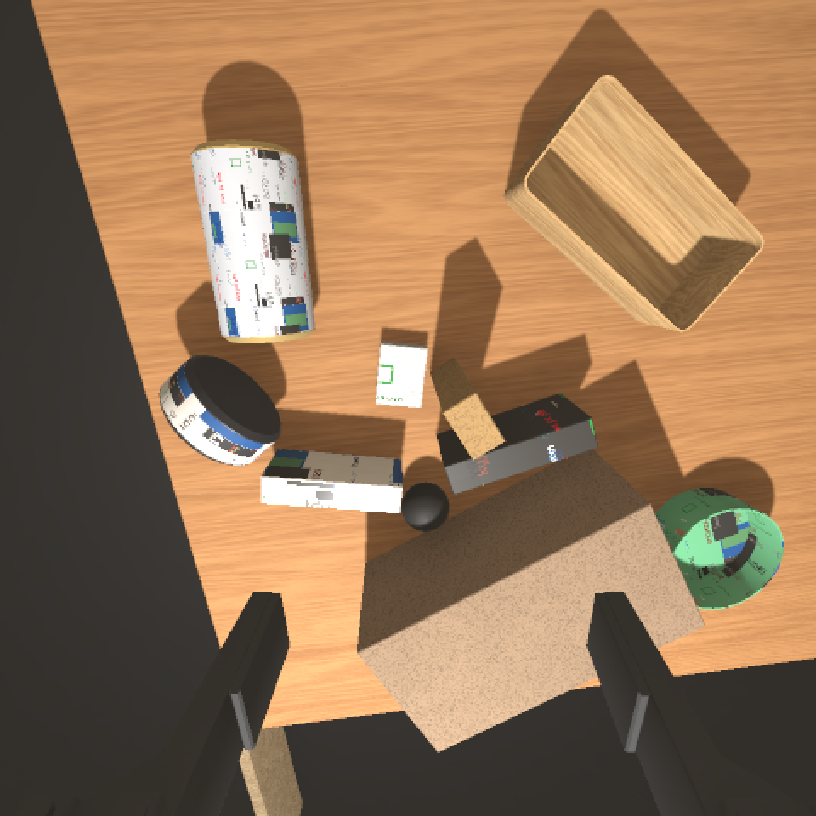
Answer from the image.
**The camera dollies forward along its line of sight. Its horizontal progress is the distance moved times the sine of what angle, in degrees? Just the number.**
18

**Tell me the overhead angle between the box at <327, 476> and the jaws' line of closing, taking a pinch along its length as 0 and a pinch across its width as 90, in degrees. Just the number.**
8

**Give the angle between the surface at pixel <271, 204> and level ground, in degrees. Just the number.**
36

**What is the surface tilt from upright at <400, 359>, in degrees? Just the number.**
90

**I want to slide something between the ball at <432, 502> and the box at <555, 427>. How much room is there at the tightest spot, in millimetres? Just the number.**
20

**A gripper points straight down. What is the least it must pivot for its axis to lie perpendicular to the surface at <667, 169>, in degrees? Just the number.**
90

